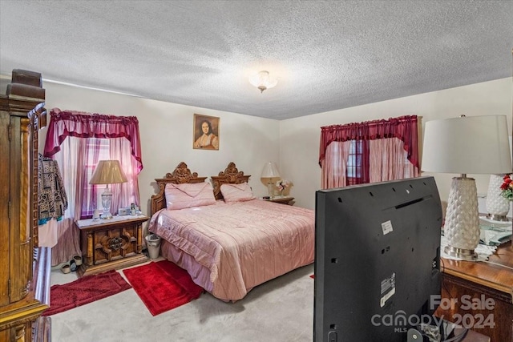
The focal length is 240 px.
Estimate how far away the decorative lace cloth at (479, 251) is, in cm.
140.2
